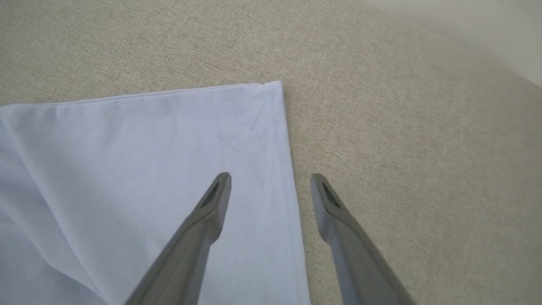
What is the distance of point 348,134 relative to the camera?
20.6cm

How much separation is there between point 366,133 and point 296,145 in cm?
7.3

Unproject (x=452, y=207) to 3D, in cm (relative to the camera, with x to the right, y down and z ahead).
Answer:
(18.3, 5.6, 20.4)

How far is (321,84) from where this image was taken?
0.700 ft

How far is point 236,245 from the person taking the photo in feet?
0.605

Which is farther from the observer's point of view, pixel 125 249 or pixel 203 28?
pixel 203 28

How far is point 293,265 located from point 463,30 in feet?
1.492

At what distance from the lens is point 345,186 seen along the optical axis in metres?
0.197

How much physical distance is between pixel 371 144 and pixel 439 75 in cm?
12.6

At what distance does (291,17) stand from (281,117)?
119 millimetres

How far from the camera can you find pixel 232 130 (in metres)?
0.197

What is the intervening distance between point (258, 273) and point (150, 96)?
0.628 feet

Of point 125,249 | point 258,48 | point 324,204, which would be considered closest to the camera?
point 324,204

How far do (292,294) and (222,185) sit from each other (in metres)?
0.148

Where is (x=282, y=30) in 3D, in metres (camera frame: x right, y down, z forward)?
(0.014, -0.130, 0.223)

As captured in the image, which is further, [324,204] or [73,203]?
[73,203]

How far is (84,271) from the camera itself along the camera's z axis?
0.177 metres

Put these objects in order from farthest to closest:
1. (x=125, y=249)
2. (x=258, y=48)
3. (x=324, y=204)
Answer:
(x=258, y=48) → (x=125, y=249) → (x=324, y=204)

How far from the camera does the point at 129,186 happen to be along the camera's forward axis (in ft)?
0.606

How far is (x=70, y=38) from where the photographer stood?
0.673 feet

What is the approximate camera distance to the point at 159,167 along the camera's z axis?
0.618 feet

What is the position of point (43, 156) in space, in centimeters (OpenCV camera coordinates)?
(-21.1, 0.4, 18.6)

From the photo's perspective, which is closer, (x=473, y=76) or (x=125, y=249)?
(x=125, y=249)
